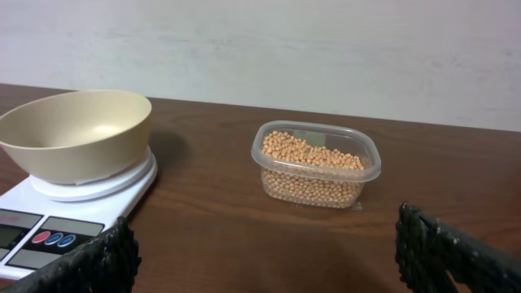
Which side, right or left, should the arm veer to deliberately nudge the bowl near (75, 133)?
left

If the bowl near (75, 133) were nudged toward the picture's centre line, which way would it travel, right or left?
right

